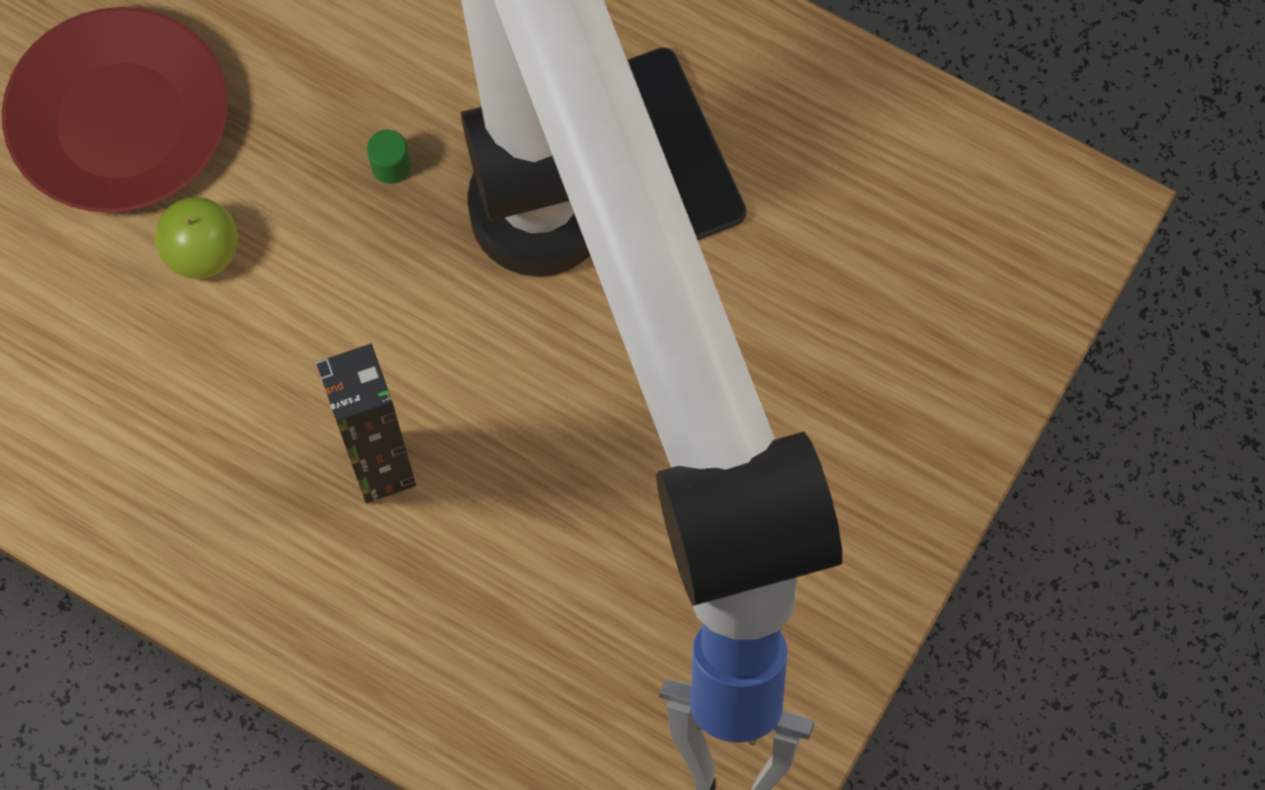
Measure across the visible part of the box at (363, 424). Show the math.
True span ≈ 3.9 cm
Edge pixels: (340, 433), (396, 413)
Apparent span = sqrt((396 - 340)^2 + (433 - 413)^2) = 59 px
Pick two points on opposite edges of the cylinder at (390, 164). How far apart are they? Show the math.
True span ≈ 4.0 cm
Edge pixels: (383, 131), (395, 183)
Apparent span = sqrt((395 - 383)^2 + (183 - 131)^2) = 53 px
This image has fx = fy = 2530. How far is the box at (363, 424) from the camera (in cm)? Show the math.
Distance = focal length * true span / apparent span = 2530 * 3.9 / 59 = 167.2 cm
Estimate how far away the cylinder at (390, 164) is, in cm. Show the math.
Distance = focal length * true span / apparent span = 2530 * 4.0 / 53 = 190.9 cm
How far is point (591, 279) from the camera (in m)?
1.866
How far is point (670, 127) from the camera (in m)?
1.897
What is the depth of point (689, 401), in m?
1.407
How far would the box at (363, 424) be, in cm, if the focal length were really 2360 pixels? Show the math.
Distance = focal length * true span / apparent span = 2360 * 3.9 / 59 = 156.0 cm
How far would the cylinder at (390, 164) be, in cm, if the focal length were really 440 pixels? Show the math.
Distance = focal length * true span / apparent span = 440 * 4.0 / 53 = 33.2 cm
